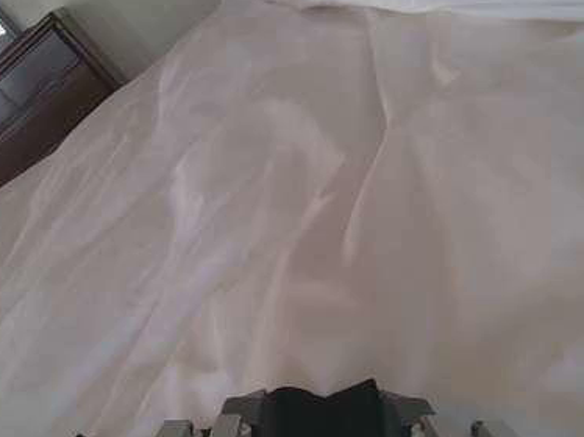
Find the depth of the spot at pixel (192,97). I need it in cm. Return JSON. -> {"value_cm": 72.3}
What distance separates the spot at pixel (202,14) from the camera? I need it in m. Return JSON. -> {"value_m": 3.266}
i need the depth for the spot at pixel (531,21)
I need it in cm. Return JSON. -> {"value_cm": 39.1}
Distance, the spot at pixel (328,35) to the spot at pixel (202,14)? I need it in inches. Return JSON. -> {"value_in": 110.1}
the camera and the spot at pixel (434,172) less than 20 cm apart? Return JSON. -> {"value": false}
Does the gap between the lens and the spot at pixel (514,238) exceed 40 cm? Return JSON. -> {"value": false}
